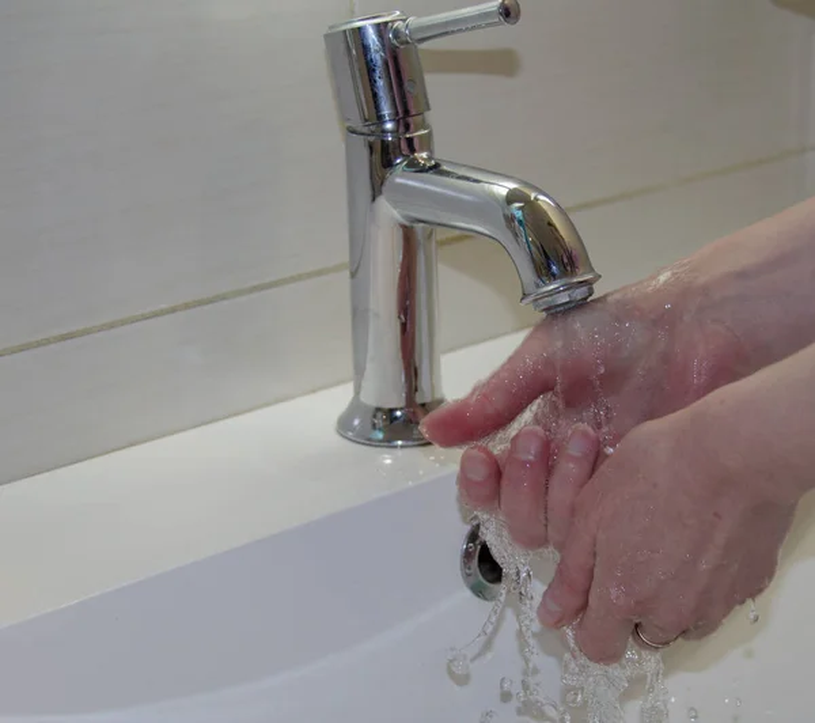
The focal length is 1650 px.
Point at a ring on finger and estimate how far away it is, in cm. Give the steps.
Position in the image: (651, 642)
Edge pixels: (635, 635), (674, 642)
Apparent size = sqrt((674 - 635)^2 + (642 - 635)^2) = 40 px
Real size: about 1.8 cm
Distance = focal length * real size / apparent size = 1650 * 1.8 / 40 = 74.2 cm
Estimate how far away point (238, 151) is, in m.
0.825
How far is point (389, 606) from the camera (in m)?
0.798
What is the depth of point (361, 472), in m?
0.812
